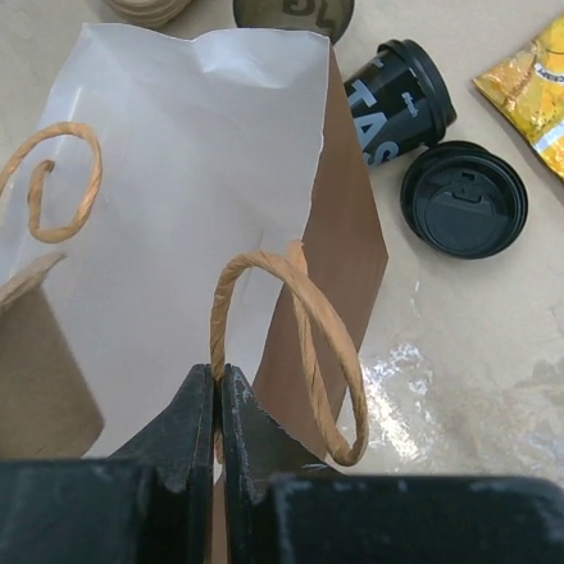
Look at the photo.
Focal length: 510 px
The estimated width of the black lid at column 463, row 195 is 10.2 cm.
